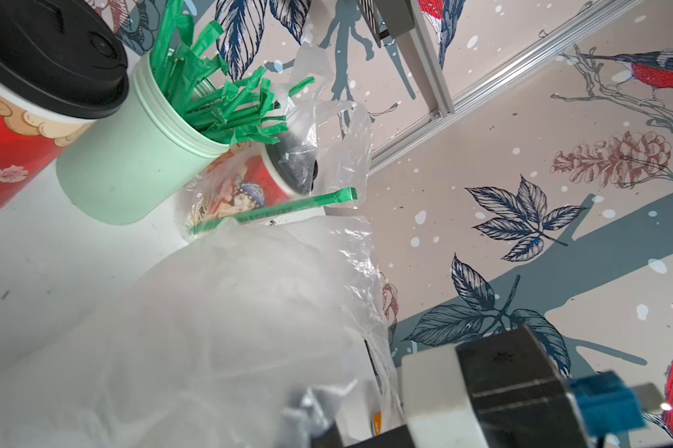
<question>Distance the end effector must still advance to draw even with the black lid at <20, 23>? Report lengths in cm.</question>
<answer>Roughly 11.4 cm.</answer>
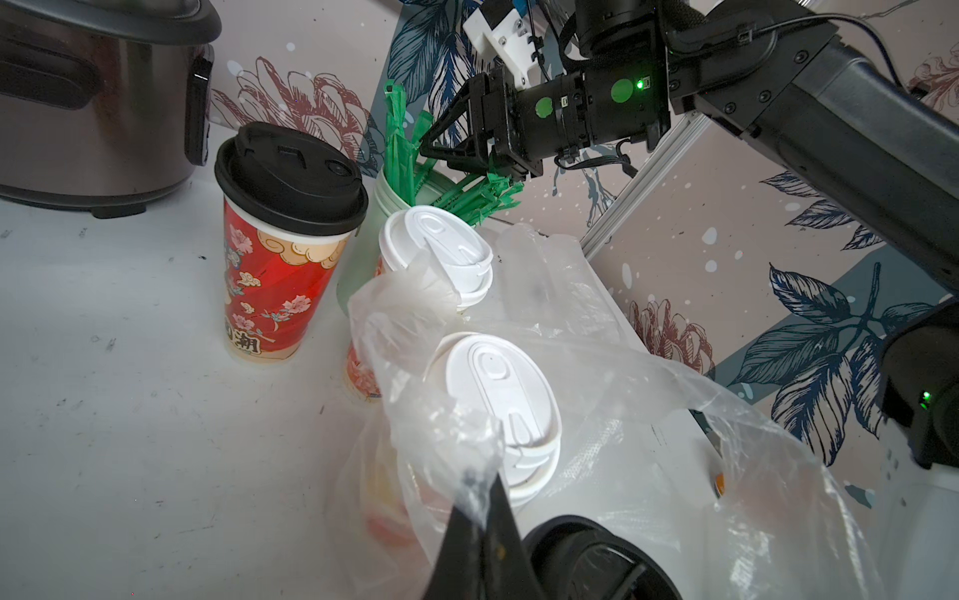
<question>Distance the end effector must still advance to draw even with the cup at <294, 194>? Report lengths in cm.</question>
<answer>Roughly 13.3 cm.</answer>
